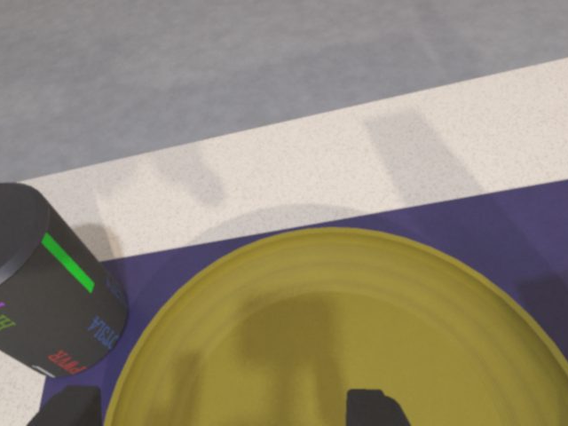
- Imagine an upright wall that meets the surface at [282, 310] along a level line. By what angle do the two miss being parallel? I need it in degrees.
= 90
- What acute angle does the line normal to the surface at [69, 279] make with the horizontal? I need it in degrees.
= 0
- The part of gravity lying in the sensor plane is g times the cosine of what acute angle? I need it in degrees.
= 52
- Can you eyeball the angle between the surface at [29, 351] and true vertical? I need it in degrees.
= 0
